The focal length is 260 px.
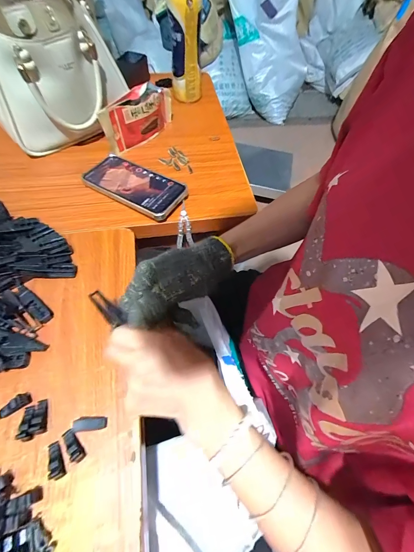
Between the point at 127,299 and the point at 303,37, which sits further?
the point at 303,37

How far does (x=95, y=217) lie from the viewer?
0.410 m

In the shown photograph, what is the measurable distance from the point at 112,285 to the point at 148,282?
0.341 feet

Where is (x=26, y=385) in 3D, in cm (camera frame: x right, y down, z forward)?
(-19.4, 11.8, 28.5)

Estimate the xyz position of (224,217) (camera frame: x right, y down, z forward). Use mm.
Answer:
(28, -95, 423)

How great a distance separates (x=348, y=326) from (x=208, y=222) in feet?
1.000

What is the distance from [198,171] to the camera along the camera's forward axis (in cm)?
47.4

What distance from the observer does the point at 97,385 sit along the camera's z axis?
29.0 cm

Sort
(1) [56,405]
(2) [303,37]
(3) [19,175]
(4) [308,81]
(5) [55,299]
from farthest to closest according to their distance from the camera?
(4) [308,81], (2) [303,37], (3) [19,175], (5) [55,299], (1) [56,405]

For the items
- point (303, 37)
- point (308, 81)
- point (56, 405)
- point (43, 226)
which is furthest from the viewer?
point (308, 81)

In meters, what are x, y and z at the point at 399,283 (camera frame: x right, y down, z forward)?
(0.100, 0.004, 0.136)

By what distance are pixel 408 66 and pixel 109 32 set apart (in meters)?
2.011

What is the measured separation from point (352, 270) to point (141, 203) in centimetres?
32.6

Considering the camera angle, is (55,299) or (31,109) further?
(31,109)

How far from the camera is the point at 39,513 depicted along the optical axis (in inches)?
9.22

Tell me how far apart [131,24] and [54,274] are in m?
1.991

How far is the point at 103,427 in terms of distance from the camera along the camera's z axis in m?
0.269

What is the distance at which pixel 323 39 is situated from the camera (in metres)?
1.654

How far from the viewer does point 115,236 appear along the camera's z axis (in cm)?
39.3

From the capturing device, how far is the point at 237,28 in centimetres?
125.6

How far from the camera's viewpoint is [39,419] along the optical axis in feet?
0.858

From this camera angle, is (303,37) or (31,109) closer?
(31,109)

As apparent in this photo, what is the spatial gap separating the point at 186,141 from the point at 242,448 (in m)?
0.518
